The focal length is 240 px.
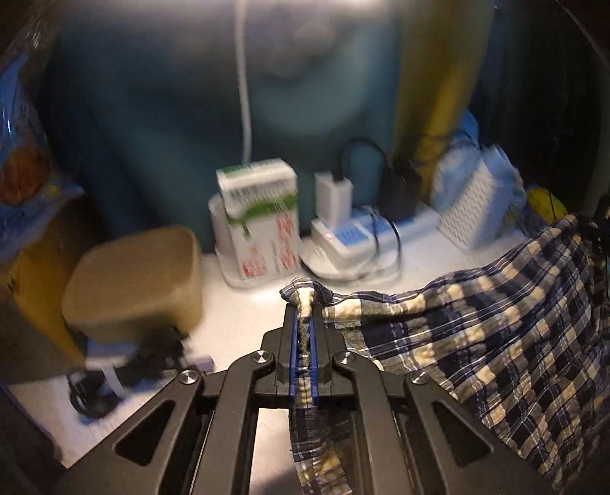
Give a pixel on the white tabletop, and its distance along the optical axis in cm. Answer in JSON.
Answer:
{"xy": [244, 324], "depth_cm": 21.2}

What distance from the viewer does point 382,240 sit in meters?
0.272

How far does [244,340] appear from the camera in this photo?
0.652 feet

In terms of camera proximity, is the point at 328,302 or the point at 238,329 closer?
the point at 328,302

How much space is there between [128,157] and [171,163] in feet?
0.171

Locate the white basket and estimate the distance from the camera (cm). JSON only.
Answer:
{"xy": [477, 202], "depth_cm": 24.3}

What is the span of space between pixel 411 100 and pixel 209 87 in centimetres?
23.0

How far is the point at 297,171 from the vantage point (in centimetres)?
25.4

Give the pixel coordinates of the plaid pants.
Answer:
[496,343]

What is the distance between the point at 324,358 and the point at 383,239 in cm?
22.0

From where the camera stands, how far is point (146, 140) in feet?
0.565

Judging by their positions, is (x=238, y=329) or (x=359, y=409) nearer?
(x=359, y=409)

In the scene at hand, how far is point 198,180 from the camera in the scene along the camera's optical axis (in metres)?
0.225

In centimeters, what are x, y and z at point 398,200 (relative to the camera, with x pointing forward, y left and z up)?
(27.4, -11.9, 6.3)

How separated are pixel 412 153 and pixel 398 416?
1.004ft

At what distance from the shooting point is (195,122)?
0.591ft

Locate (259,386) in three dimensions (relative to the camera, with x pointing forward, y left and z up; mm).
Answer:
(69, 15, -46)

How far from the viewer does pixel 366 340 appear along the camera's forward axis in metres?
0.126

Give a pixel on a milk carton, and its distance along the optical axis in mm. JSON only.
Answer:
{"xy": [263, 225], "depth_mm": 212}

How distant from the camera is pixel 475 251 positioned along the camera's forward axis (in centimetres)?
28.1

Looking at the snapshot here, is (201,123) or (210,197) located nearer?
(201,123)
